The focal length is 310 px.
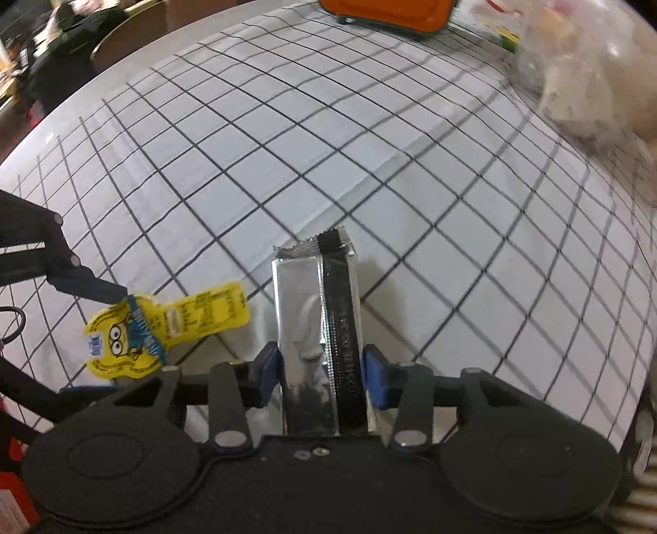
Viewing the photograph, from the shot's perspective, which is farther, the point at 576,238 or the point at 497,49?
the point at 497,49

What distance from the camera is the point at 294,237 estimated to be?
0.196 meters

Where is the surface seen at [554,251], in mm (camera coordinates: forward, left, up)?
(199, -192, 23)

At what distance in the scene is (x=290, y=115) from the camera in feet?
0.789

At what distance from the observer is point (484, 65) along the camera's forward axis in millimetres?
304

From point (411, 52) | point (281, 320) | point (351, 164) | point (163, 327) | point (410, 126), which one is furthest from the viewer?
point (411, 52)

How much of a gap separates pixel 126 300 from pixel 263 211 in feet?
0.362

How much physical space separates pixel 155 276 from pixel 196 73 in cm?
25.6

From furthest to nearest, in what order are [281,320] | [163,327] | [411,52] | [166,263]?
[411,52]
[166,263]
[163,327]
[281,320]

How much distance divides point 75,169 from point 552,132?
0.538 m

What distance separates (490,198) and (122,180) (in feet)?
1.014

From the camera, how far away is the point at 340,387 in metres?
0.126

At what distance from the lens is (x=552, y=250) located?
0.199 meters

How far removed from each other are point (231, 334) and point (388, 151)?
18.0 centimetres

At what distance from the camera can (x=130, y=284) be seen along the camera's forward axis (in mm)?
181

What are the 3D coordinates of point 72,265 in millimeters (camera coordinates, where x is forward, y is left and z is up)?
(127, 138, 8)

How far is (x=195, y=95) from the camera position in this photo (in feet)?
0.840

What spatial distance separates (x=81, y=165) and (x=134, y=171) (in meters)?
0.087

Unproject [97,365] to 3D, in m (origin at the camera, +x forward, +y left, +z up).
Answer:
(0.149, 0.142, -0.054)

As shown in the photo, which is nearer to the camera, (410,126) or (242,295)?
(242,295)

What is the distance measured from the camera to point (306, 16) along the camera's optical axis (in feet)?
1.105

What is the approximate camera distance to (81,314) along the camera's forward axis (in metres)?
0.171

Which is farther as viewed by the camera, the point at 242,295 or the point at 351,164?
the point at 351,164
